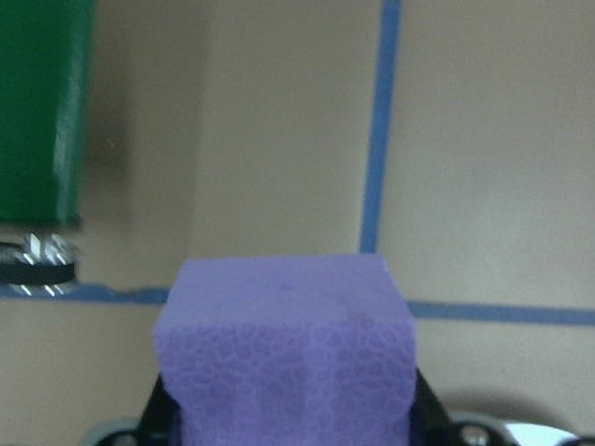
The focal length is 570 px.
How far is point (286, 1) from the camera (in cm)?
29.4
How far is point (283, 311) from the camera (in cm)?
12.6
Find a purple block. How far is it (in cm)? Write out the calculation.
Location: (287, 352)
Endpoints: (160, 363), (415, 363)
Size in the image = 415 - 160 = 255 px
Real size ≈ 5.5 cm
Distance from the camera = focal length · real size / size in the image = 570 · 5.5 / 255 = 12.3 cm
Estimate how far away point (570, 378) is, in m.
0.34
